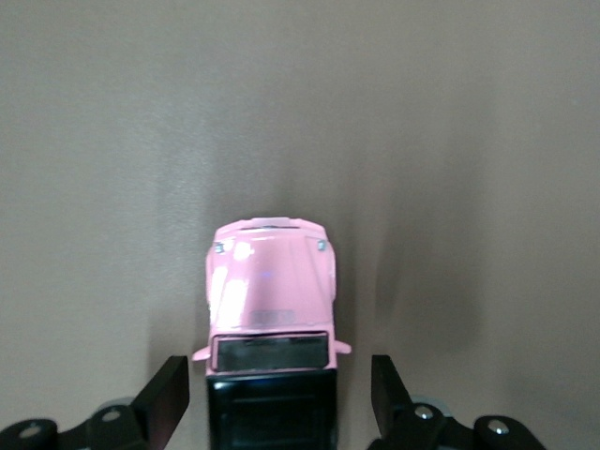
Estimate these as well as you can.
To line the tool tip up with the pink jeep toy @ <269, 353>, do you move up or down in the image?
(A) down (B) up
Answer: (B)
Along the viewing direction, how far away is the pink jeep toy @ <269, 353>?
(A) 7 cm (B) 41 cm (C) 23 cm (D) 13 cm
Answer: (D)
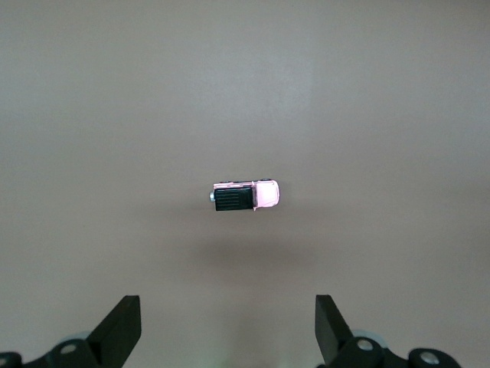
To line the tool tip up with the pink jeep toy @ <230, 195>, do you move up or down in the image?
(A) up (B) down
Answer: (A)
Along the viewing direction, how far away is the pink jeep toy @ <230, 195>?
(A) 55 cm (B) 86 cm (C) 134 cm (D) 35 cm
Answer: (A)
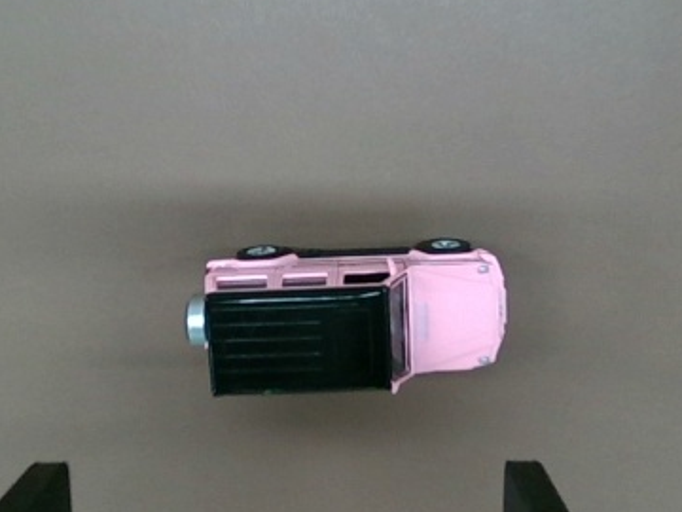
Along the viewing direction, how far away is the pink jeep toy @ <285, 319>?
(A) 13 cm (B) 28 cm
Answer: (B)
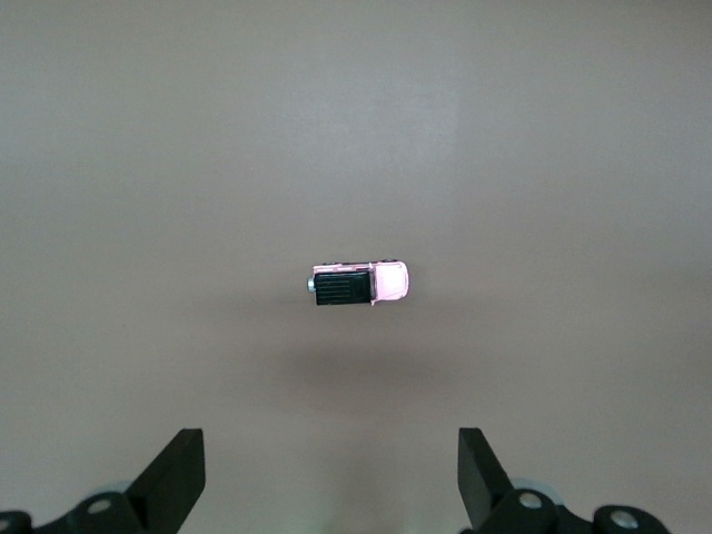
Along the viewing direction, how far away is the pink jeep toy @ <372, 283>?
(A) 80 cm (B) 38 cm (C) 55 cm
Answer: (C)
